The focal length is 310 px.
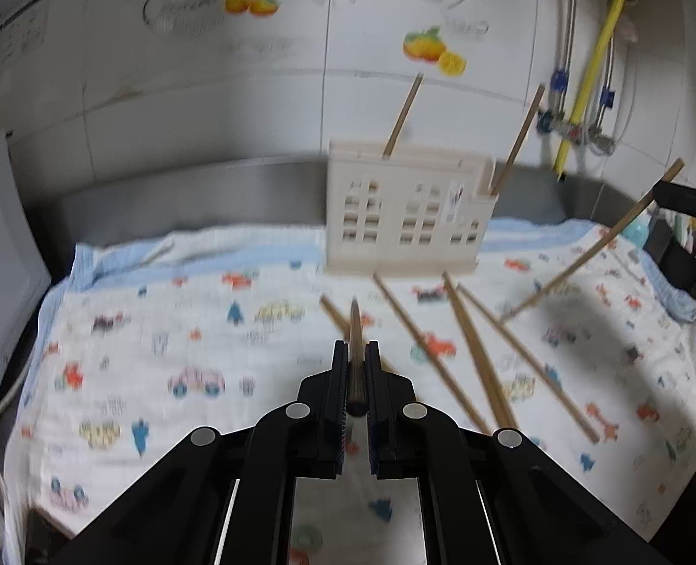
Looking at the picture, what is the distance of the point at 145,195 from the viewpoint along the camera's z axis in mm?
321

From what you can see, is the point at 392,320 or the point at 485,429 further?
the point at 392,320

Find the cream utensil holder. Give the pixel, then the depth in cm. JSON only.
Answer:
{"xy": [407, 210], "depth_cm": 30.5}

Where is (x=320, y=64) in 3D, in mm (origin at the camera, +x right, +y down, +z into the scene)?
(-35, -265, 305)

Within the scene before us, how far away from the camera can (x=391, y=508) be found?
0.17 meters

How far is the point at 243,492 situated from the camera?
0.05 meters

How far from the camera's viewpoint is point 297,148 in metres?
0.37

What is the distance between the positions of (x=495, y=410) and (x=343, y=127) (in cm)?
36.6

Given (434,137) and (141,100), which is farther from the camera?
(434,137)

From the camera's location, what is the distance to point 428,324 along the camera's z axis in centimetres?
30.4

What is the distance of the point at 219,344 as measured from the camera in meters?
0.27

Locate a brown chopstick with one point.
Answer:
[355,334]

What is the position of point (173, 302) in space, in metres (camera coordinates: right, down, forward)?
(-0.195, 0.023, 0.304)

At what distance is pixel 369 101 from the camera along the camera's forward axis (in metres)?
0.35

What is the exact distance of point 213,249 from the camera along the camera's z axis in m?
0.36

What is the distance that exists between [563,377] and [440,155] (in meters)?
0.28

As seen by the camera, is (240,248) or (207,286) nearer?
(207,286)

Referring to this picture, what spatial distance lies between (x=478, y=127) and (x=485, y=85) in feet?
0.23

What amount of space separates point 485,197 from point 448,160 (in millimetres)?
65
